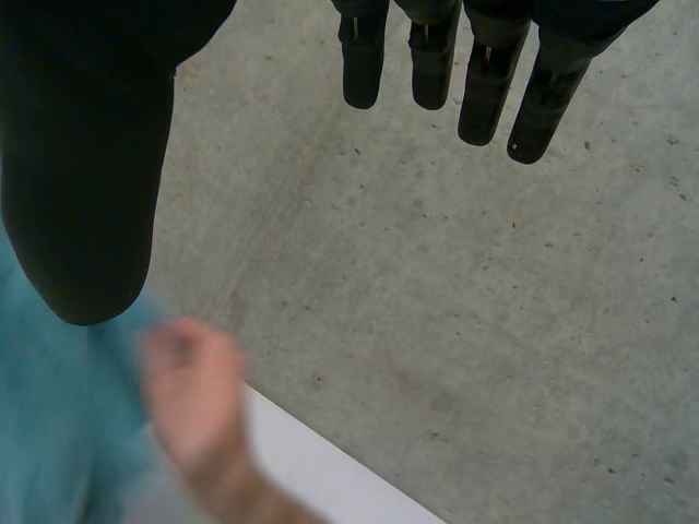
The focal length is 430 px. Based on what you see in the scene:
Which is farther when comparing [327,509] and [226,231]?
[226,231]

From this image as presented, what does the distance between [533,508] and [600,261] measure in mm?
381

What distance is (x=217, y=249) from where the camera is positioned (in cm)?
73.4

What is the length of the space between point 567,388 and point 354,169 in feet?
1.504

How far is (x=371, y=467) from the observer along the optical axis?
2.249 feet

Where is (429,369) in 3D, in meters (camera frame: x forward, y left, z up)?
(0.667, -0.130, -0.172)

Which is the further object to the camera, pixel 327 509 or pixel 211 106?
pixel 211 106

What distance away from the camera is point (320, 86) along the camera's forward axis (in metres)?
0.691

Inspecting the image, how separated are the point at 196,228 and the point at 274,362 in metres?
0.266

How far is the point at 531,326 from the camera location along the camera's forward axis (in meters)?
0.636

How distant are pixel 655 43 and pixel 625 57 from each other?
4.0cm

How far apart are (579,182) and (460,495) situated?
1.654ft

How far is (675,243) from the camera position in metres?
0.596

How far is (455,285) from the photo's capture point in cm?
65.6

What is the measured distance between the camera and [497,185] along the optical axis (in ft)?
2.103

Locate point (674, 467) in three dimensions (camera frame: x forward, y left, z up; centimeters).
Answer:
(60.0, -46.2, -29.5)

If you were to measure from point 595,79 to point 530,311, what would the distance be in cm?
34.6

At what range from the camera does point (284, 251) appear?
2.329 ft

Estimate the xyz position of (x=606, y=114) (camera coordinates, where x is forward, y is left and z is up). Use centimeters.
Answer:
(60.8, -37.2, 20.6)

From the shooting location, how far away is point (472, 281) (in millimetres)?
651
